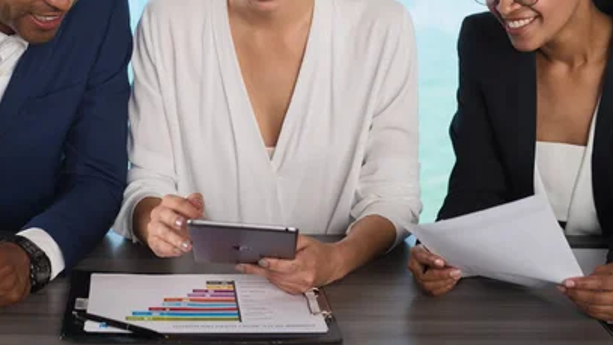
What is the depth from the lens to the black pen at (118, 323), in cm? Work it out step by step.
Edges: (73, 312), (164, 337)
Actual size across the line of sight ≈ 17.0 cm
Apparent size = √((164 - 73)² + (337 - 312)²) = 94 px
Focal length ≈ 1090 px
Depth = focal length · actual size / apparent size = 1090 · 17.0 / 94 = 197.1 cm
